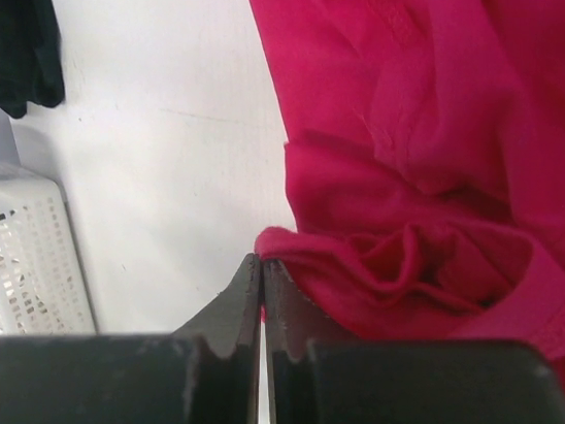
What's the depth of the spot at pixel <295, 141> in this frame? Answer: Maybe 0.185 meters.
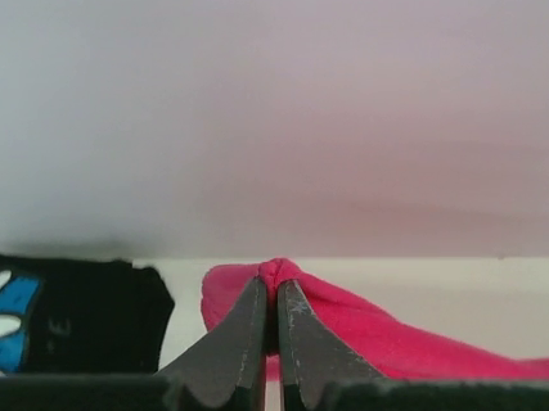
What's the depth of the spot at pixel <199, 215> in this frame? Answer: Maybe 0.585 meters.
